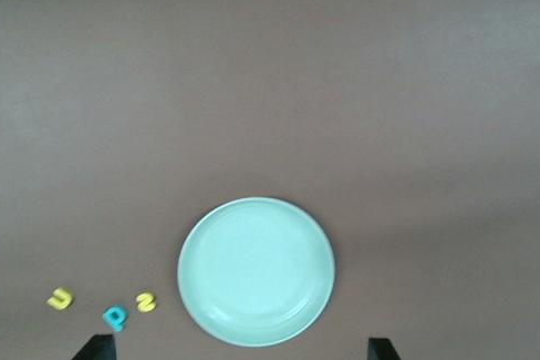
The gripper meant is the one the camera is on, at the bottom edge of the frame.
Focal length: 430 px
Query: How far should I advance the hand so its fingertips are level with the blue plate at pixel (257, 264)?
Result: 39.9 cm in the pointing direction.
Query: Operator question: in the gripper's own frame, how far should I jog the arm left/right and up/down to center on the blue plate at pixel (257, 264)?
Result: The gripper should go 0.7 cm left and 8.4 cm down.
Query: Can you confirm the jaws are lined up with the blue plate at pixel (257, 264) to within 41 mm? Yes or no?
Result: No.
